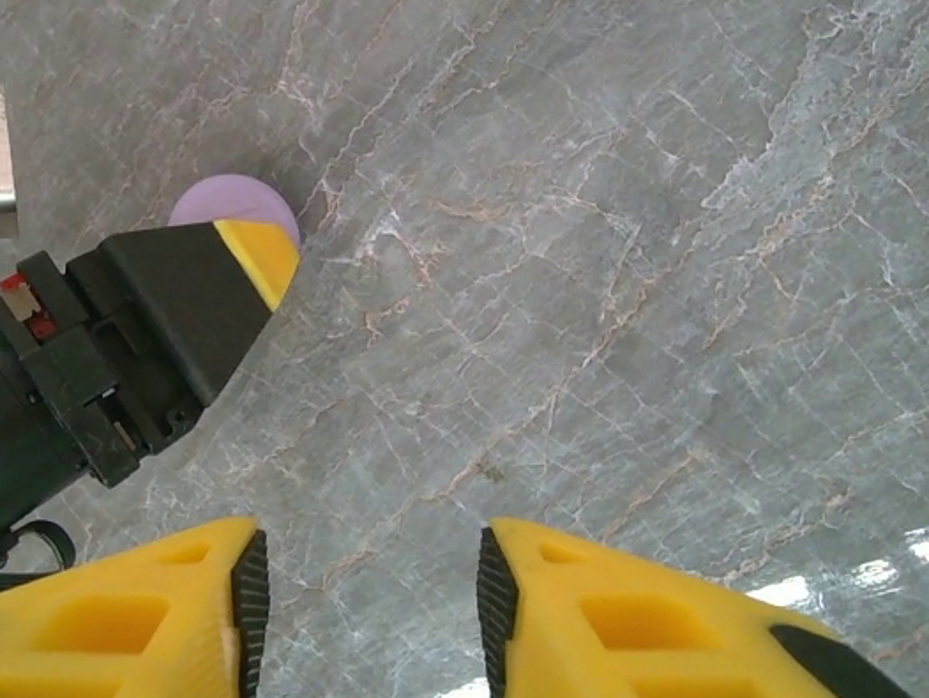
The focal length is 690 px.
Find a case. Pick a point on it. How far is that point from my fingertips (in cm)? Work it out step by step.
Where the fingertips would meet: at (373, 549), depth ~ 9.3 cm
Case: at (230, 204), depth ~ 27.5 cm
Forward = object depth - fingertip depth = 27.5 - 9.3 = 18.2 cm
Right of the fingertips ~ -5.6 cm
Down from the fingertips ~ -6.9 cm
Total distance = sqrt(forward**2 + right**2 + down**2) = sqrt(18.2**2 + (-5.6)**2 + (-6.9)**2) = 20.3 cm
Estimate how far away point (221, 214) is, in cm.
27.4
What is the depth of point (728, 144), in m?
0.226
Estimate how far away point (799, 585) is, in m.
0.230
